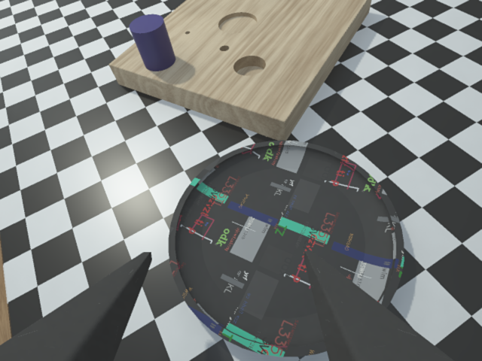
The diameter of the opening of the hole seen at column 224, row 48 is 0.4 inches.
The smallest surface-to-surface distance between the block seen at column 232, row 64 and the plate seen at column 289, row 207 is 0.3 inches.
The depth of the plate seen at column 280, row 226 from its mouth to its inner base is 0.3 inches.
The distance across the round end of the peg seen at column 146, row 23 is 1.2 inches.
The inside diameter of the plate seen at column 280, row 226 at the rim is 5.3 inches.
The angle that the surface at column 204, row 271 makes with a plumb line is 76 deg.
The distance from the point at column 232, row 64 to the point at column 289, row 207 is 5.7 inches.
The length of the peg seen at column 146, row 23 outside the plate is 1.4 inches.
